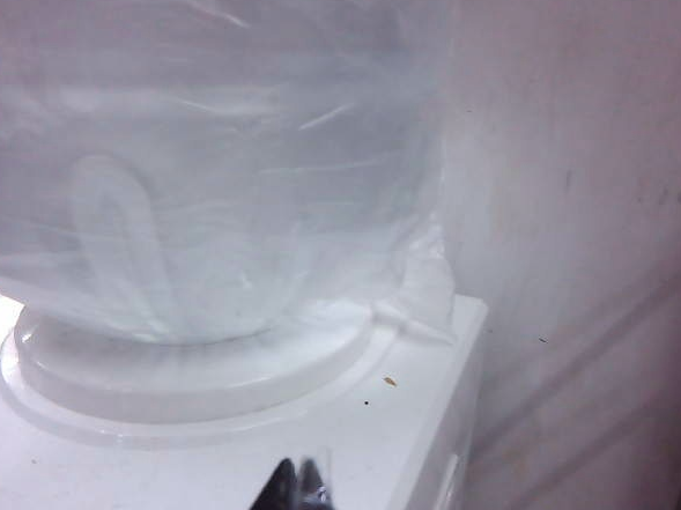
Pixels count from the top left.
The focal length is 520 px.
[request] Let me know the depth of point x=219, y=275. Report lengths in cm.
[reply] Depth: 19.4 cm.
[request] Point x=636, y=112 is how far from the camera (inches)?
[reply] It's about 12.6 in away.
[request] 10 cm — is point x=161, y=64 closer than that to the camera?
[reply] no
